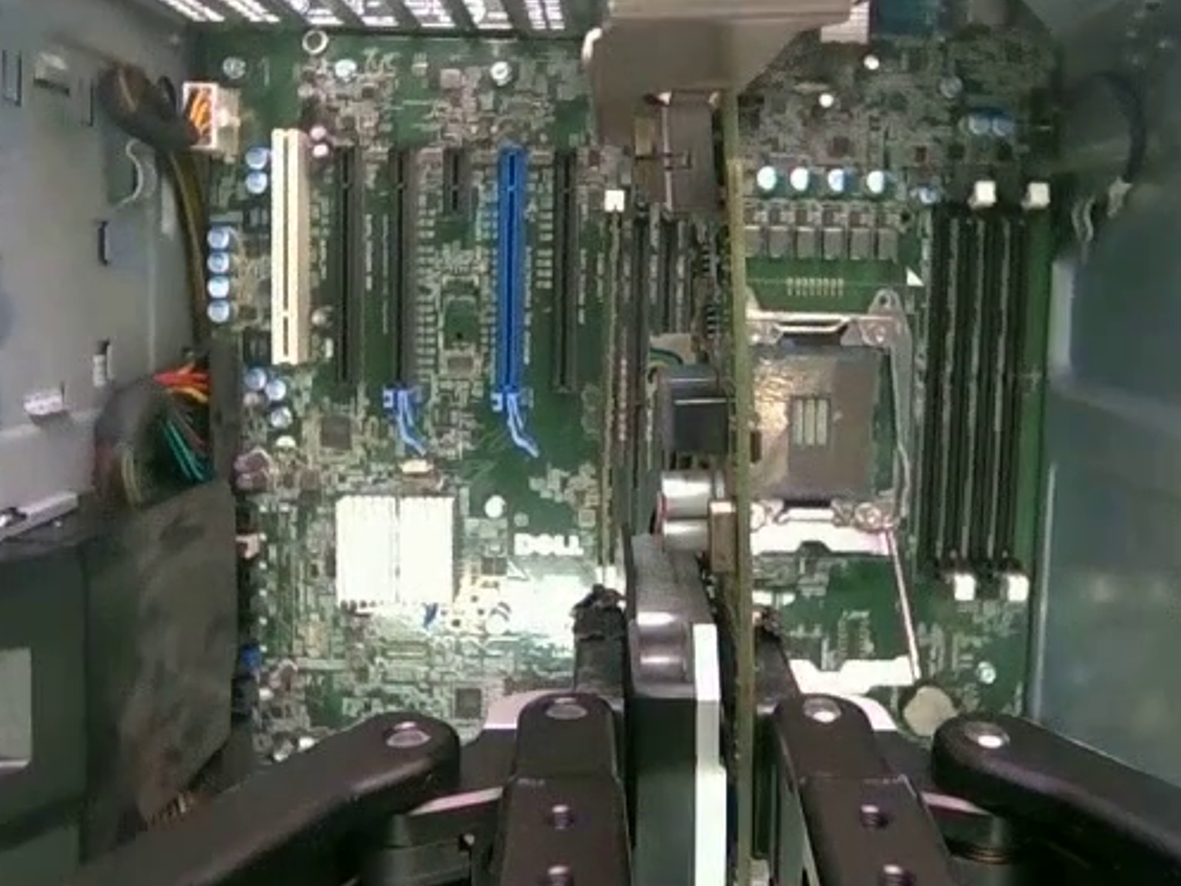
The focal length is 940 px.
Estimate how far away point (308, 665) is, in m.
0.365
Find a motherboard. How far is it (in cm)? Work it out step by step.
Location: (465, 310)
Endpoints: (243, 395), (1038, 375)
Size in pixels = sqrt((1038 - 243)^2 + (395 - 375)^2) = 795 px
Real size: about 30.3 cm
Distance = focal length * real size / size in pixels = 940 * 30.3 / 795 = 35.8 cm
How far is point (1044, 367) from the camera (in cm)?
36.2
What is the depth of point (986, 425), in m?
0.361
